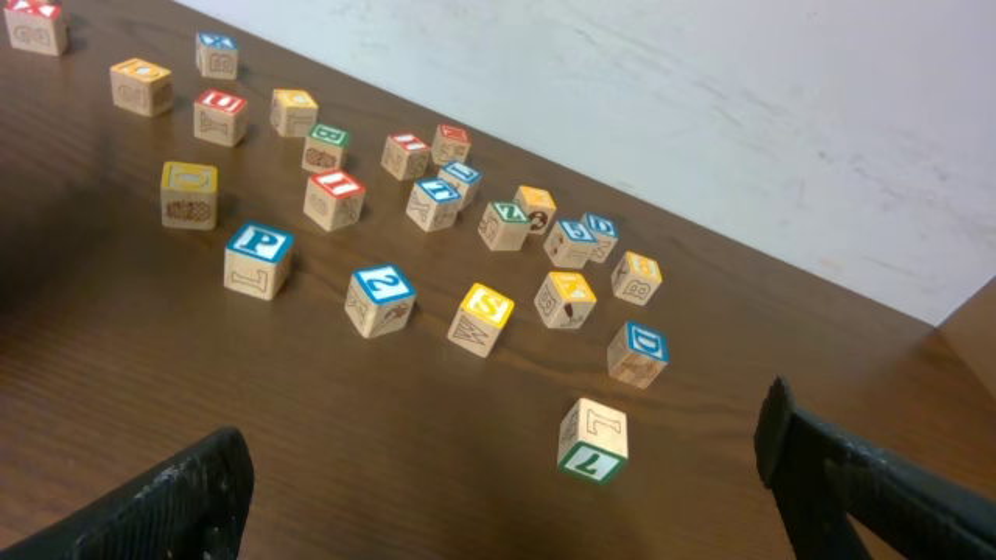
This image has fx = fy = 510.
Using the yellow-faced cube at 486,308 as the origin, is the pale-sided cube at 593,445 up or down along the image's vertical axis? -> Down
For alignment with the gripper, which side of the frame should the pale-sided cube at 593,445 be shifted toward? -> Left
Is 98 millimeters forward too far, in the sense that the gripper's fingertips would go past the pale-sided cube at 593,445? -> No
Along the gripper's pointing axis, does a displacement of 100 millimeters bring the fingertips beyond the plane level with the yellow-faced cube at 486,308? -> No
